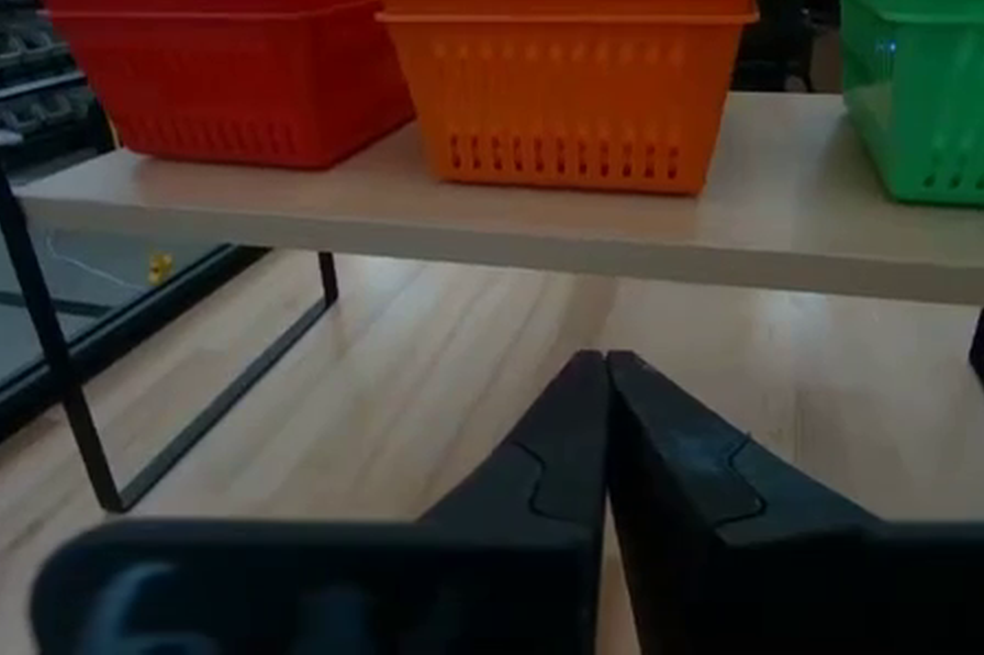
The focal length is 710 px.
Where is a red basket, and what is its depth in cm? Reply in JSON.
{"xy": [269, 91], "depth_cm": 24.5}
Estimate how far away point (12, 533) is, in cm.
29.6
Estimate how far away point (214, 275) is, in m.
0.485
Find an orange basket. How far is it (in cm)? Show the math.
Position in the image: (572, 102)
Endpoints: (415, 101), (721, 103)
Size in the image = sqrt((721 - 415)^2 + (103 - 101)^2) = 306 px
Real size: about 9.7 cm
Distance from the camera = focal length * real size / size in the image = 710 * 9.7 / 306 = 22.5 cm
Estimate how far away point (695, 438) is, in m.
0.076
